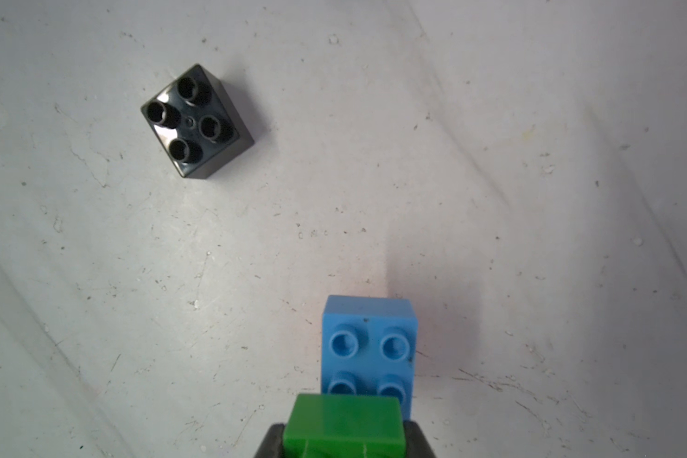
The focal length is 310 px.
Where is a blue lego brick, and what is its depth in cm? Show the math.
Pixel: (368, 328)
Edges: (321, 353), (413, 360)
Span in the image = √((413 − 321)² + (360 − 353)²) = 92 px
Real span ≈ 3.0 cm
Distance from the camera = focal length × real span ÷ span in the image = 310 × 3.0 ÷ 92 = 10.1 cm
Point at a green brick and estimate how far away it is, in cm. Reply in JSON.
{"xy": [344, 433], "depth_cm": 7.7}
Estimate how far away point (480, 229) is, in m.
0.151
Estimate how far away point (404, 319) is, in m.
0.101
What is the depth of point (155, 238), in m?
0.162
